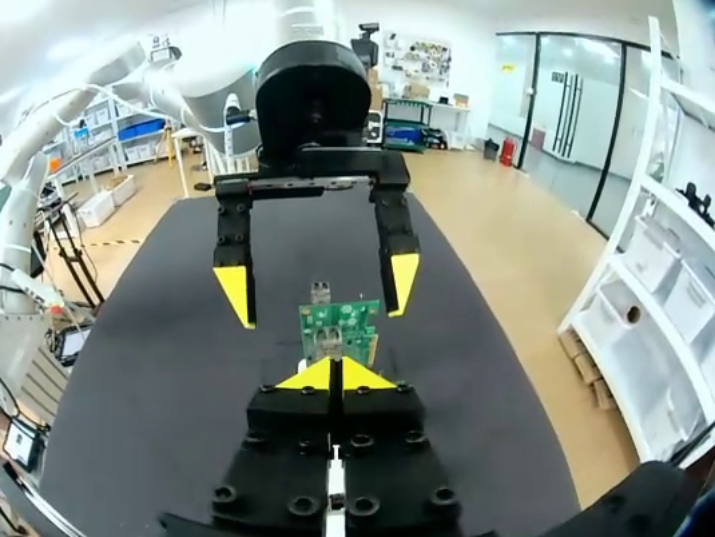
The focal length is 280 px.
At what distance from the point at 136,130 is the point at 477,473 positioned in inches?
207.19

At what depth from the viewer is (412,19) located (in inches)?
116.75

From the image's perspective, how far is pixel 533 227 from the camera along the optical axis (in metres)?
2.227

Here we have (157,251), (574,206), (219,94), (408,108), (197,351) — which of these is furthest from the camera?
(408,108)

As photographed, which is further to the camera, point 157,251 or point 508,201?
point 508,201

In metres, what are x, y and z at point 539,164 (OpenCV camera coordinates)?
(2.706, -1.498, 3.350)

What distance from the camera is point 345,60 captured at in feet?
0.391

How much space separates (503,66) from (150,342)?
540.9 cm

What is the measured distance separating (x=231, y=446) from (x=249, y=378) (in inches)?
3.65

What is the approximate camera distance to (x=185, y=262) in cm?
47.5

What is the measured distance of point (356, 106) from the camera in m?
0.148

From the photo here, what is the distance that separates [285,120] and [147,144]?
5.028 m

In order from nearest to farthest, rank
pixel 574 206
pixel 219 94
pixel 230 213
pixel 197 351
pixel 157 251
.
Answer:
1. pixel 230 213
2. pixel 219 94
3. pixel 197 351
4. pixel 157 251
5. pixel 574 206

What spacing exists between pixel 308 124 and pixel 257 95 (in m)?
0.039

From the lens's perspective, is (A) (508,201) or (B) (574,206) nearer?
(A) (508,201)

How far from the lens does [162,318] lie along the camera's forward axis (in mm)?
364

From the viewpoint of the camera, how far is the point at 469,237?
2029mm

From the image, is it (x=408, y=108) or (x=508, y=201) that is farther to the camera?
(x=408, y=108)

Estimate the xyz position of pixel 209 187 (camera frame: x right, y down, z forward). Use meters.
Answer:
(-1.539, -0.835, 2.570)

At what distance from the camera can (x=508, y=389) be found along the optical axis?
30.6 cm

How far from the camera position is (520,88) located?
3.221 meters

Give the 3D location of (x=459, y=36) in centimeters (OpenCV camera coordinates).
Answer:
(168.3, -368.9, 316.9)

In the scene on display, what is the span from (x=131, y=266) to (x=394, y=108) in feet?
13.935
